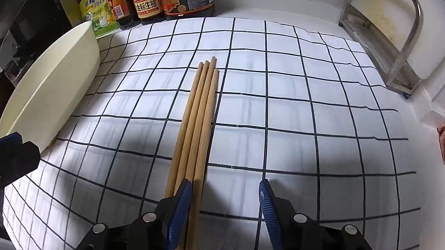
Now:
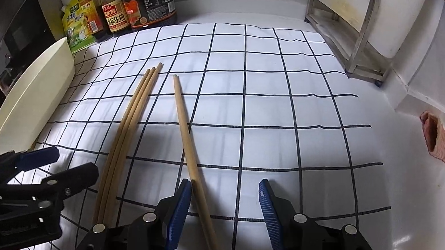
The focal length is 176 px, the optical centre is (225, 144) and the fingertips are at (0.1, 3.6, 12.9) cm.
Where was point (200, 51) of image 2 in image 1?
[255, 49]
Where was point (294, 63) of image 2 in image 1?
[345, 73]
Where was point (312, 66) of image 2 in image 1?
[360, 78]
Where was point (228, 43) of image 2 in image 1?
[280, 44]
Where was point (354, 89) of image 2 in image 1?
[390, 101]
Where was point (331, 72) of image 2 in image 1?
[377, 86]
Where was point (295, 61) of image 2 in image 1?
[346, 71]
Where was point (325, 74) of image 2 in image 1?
[371, 87]
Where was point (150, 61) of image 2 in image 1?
[200, 54]
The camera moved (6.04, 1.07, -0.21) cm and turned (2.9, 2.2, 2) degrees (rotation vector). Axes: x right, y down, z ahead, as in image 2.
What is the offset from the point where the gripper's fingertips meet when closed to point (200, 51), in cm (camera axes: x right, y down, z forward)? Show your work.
In image 1: (255, 49)
Lens distortion: too large to triangulate
Depth by eye ≈ 21.0 cm
Right of the camera ≈ -3.3 cm
Down from the camera ≈ -12.3 cm
From the fingertips = (right, down, depth) - fingertips = (-3.3, -12.3, 21.0) - (0.1, 3.6, 12.9) = (-3.4, -15.9, 8.1) cm
Is that point where the fingertips would close? no
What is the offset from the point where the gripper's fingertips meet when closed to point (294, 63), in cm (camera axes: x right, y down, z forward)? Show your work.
In image 1: (345, 73)
Lens distortion: too large to triangulate
Depth by eye ≈ 18.5 cm
Right of the camera ≈ 8.4 cm
Down from the camera ≈ -9.7 cm
From the fingertips = (right, down, depth) - fingertips = (8.4, -9.7, 18.5) - (0.1, 3.6, 12.9) = (8.3, -13.3, 5.6) cm
Is that point where the fingertips would close? no
